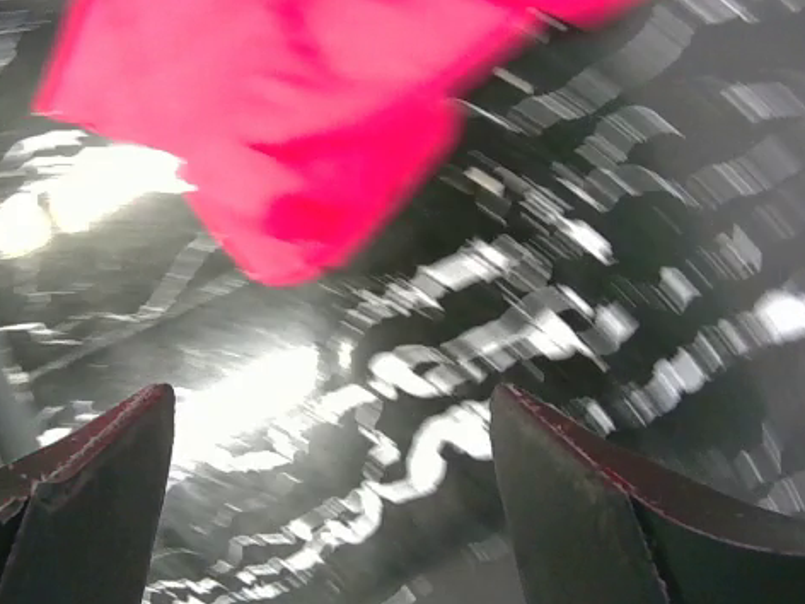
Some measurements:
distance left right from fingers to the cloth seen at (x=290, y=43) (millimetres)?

Left: 18 mm

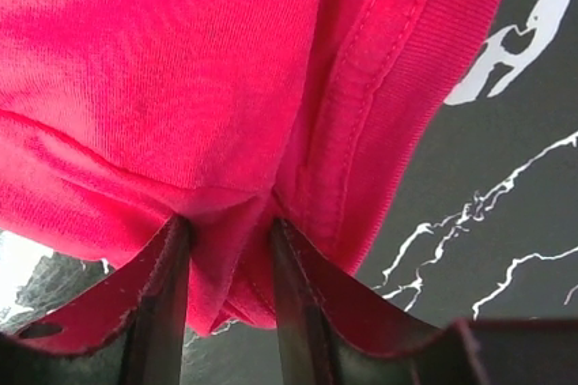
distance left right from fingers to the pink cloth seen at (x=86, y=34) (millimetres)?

Left: 29 mm

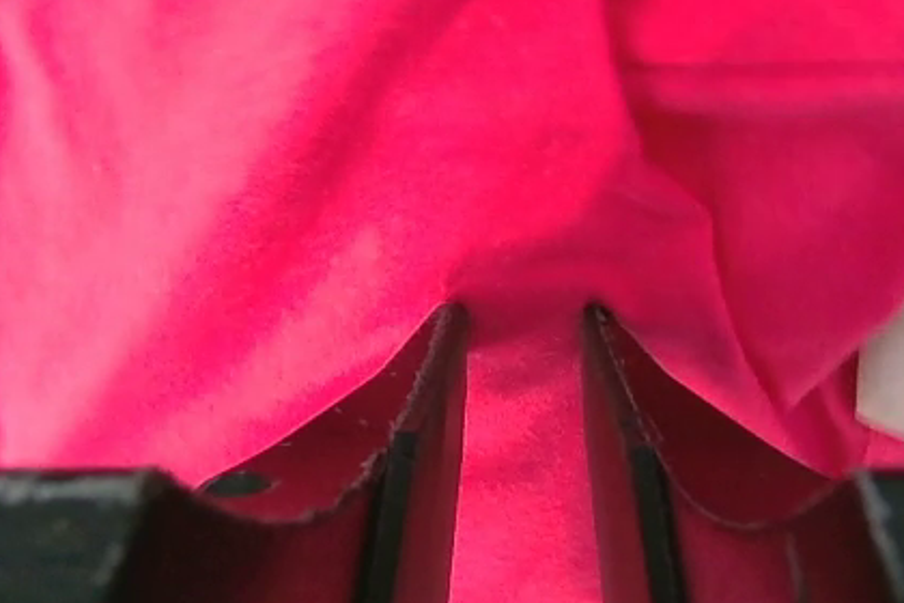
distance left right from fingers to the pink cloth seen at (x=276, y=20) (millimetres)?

Left: 37 mm

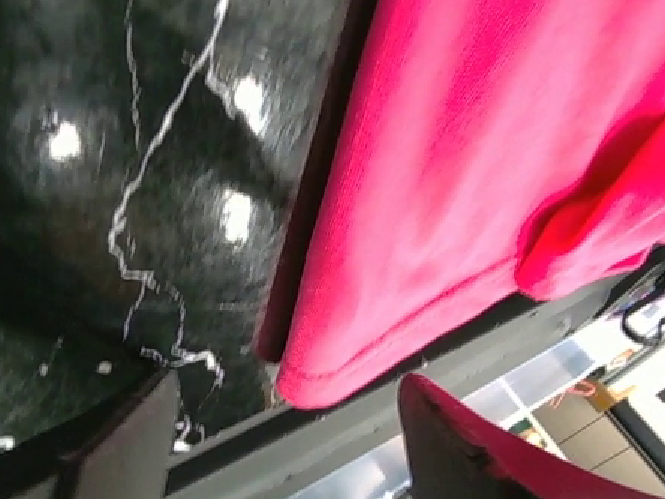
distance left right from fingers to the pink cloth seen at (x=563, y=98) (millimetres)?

Right: 65 mm

